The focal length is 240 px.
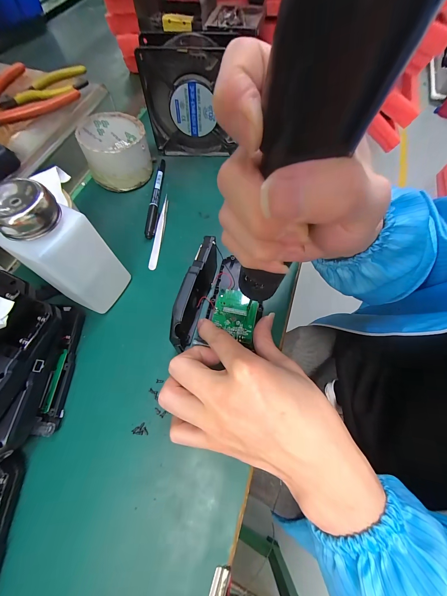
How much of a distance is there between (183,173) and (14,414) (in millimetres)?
333

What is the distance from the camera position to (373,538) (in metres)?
0.14

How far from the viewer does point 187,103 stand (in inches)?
11.56

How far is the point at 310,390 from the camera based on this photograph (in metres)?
0.17

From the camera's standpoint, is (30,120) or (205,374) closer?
(205,374)

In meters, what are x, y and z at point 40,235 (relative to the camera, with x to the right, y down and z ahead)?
(-0.126, -0.043, 0.163)

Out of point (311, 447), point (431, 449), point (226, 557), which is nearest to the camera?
point (311, 447)

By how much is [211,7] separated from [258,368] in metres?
0.45

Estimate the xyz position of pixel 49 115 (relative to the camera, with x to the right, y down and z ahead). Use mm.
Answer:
(-217, -226, 294)

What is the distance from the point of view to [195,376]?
173mm

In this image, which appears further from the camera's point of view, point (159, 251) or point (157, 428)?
point (159, 251)

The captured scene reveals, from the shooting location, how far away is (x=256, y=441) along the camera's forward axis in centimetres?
15.6

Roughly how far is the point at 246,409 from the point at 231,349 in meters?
0.04

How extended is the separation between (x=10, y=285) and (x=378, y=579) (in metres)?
0.32

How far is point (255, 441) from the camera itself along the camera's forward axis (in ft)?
0.51

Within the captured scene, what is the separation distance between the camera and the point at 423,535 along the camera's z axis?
14.0cm

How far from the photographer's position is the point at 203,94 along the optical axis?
11.18 inches

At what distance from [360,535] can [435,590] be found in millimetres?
36

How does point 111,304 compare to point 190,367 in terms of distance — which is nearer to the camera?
point 190,367

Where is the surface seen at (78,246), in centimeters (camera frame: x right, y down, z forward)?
(-11.5, -4.1, 18.8)

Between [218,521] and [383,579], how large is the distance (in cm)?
10.9

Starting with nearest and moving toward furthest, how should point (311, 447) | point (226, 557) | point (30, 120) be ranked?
point (311, 447) < point (226, 557) < point (30, 120)

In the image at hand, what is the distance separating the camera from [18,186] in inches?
6.22
